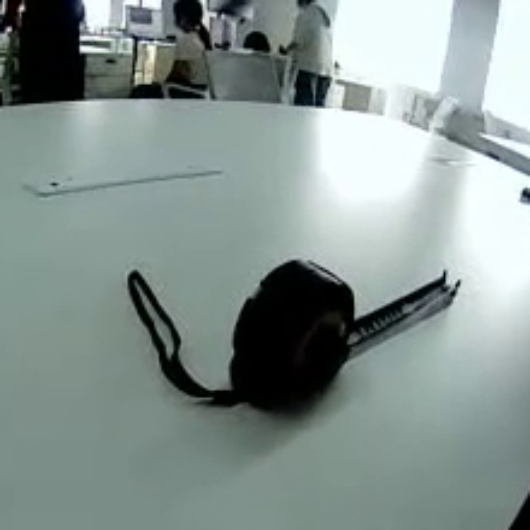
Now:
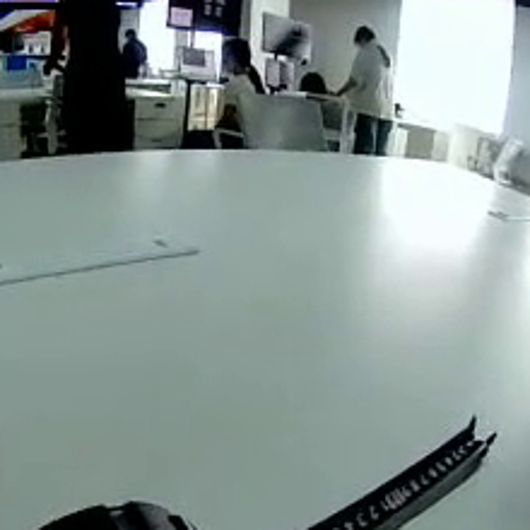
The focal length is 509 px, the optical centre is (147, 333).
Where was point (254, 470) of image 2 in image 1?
hidden
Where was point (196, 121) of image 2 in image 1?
[142, 77]
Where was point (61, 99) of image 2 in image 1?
[16, 56]
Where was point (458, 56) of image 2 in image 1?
[397, 19]
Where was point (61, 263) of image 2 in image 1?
[122, 179]
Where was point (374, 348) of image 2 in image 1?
[368, 239]
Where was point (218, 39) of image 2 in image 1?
out of view
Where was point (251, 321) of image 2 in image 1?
[280, 219]
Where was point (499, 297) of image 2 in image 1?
[448, 217]
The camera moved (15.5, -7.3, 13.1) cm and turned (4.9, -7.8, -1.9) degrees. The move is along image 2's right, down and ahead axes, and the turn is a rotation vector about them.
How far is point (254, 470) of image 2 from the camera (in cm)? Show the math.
Same point in image 1: hidden, so can't triangulate
Depth by eye ≈ 29.3 cm
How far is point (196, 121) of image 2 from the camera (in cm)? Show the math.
Same point in image 1: (142, 77)
Lens distortion: too large to triangulate
Depth by eye ≈ 352.2 cm
